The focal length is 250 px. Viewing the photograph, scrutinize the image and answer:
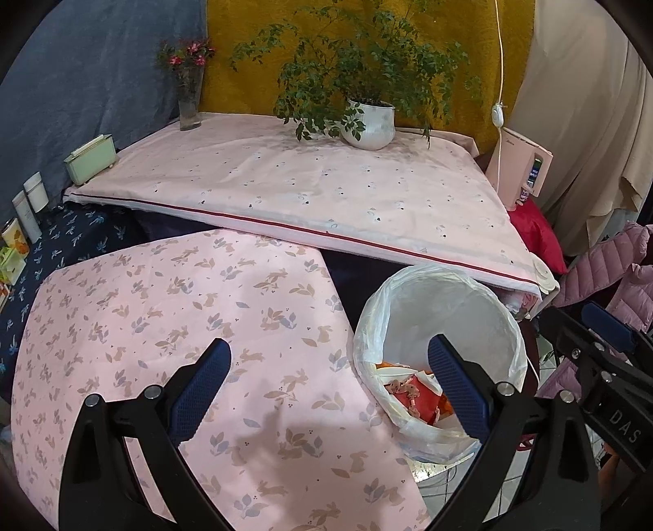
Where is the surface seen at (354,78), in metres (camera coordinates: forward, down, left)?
(0.576, -0.539, -0.077)

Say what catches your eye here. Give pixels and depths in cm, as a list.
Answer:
- pink rabbit-print cloth (184, 319): 29.1 cm
- white plastic bag (441, 311): 39.7 cm

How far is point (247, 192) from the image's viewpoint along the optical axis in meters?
0.428

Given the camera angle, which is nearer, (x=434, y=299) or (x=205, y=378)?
(x=205, y=378)

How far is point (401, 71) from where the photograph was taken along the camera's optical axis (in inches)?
20.31

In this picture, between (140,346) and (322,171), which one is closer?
(140,346)

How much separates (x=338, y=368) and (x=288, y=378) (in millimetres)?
57

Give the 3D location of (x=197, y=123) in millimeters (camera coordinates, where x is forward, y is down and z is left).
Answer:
(841, -604, 552)

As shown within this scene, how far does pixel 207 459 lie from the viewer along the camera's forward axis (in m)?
0.176

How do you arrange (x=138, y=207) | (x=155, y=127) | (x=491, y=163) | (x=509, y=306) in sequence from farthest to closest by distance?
1. (x=155, y=127)
2. (x=491, y=163)
3. (x=138, y=207)
4. (x=509, y=306)

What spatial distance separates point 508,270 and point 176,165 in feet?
2.600

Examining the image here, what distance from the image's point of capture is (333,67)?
1.785 ft

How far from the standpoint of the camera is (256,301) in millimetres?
322

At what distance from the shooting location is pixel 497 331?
1.051ft

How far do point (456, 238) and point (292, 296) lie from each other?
0.293 meters

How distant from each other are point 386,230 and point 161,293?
36.5 cm

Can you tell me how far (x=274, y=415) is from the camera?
0.728ft

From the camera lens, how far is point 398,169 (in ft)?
1.900
